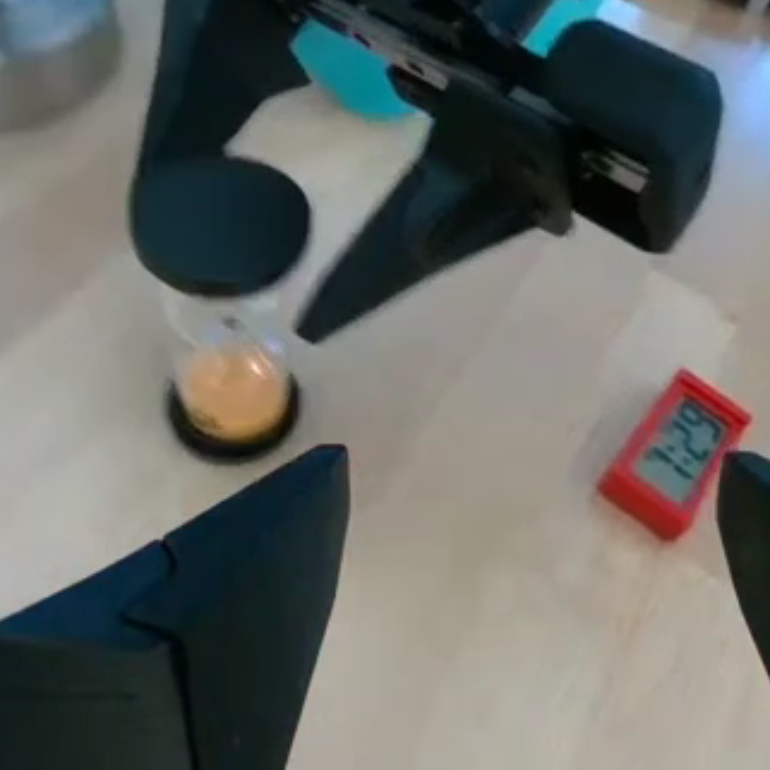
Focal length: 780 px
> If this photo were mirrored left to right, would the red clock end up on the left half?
yes
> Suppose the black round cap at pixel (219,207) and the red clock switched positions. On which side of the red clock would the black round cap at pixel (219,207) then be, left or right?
right
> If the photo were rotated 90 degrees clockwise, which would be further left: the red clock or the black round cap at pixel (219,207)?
the red clock
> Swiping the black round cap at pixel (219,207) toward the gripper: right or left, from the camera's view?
right
